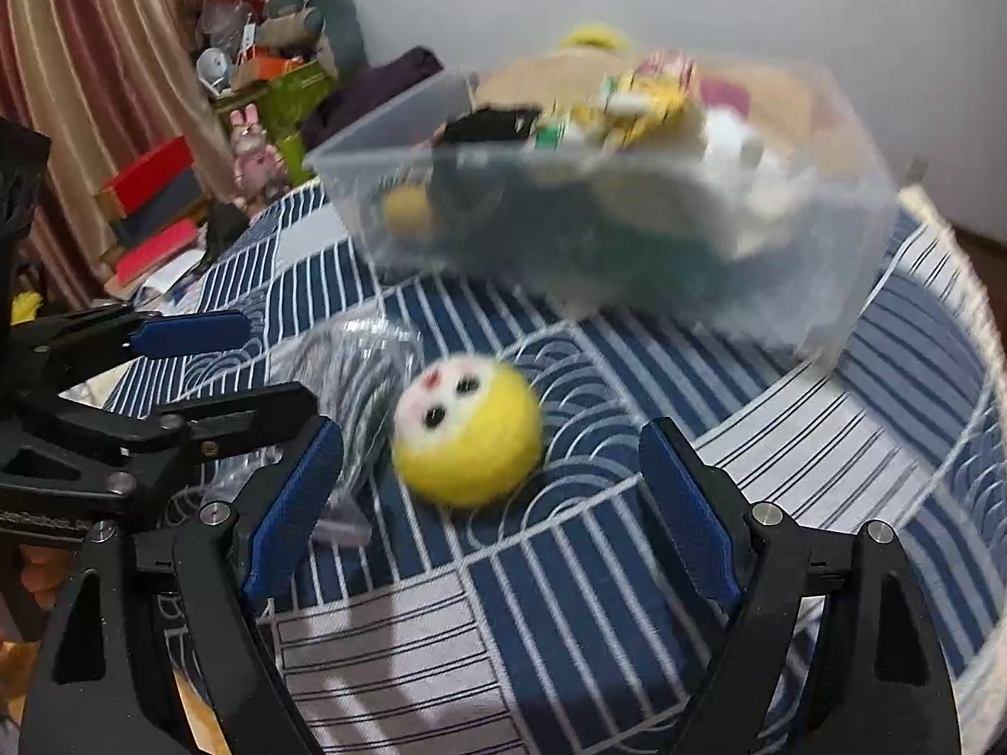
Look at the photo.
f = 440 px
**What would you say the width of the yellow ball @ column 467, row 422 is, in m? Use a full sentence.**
The yellow ball @ column 467, row 422 measures 0.042 meters across.

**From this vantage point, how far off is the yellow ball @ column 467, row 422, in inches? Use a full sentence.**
The z-distance from the camera to the yellow ball @ column 467, row 422 is 4.6 inches.

